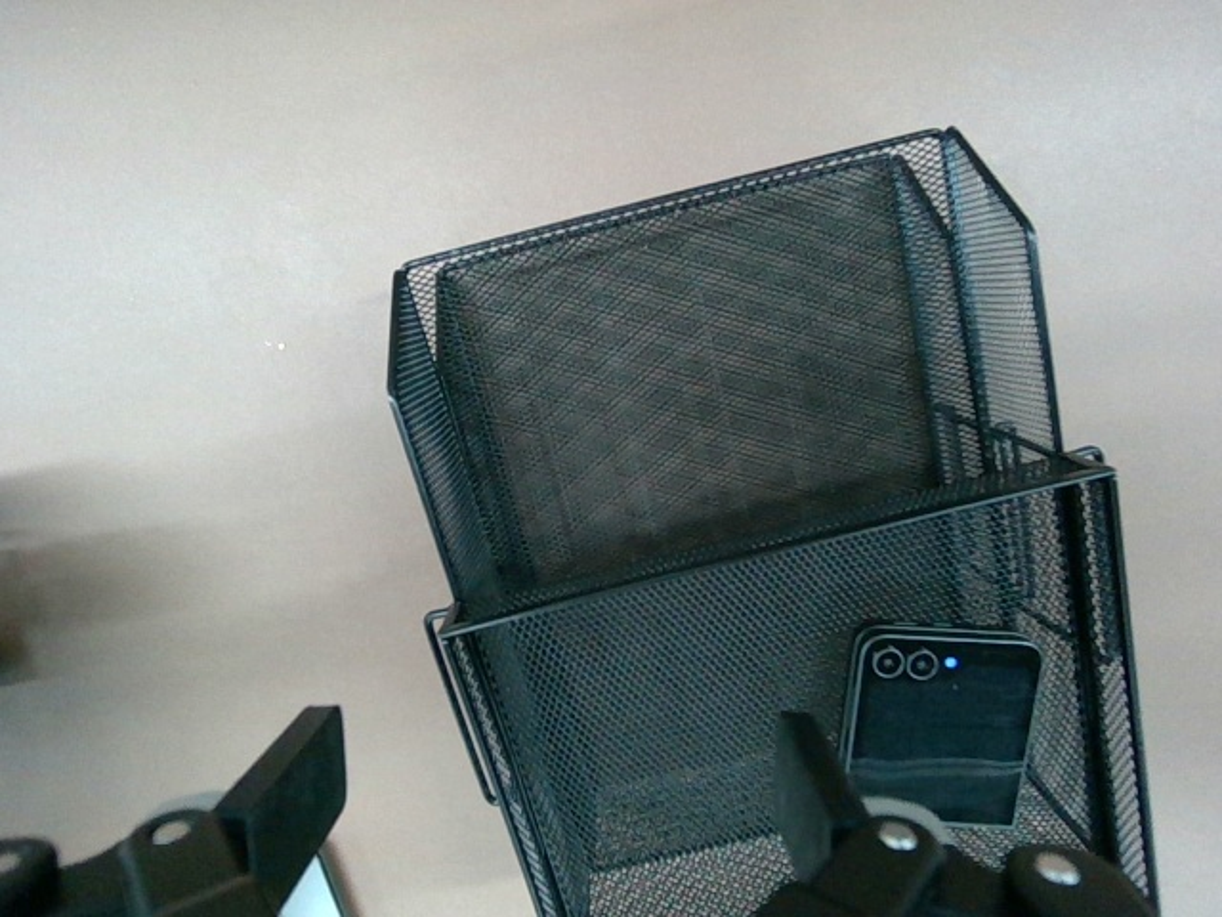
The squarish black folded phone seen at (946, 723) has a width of 72 mm.
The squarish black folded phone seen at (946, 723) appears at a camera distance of 291 mm.
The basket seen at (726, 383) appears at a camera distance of 401 mm.
